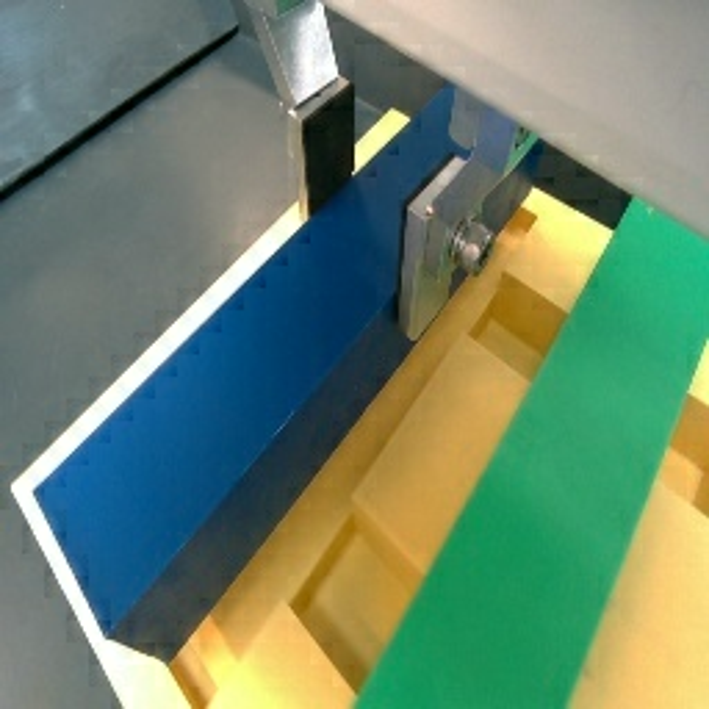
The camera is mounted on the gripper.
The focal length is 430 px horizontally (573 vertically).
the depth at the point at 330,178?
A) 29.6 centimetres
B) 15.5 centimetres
B)
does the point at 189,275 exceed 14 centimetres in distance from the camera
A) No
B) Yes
B)
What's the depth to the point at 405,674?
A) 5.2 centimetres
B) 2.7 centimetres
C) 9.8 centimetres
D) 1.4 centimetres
C)
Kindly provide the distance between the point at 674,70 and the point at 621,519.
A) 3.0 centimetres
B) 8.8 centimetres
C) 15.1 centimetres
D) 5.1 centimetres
B)
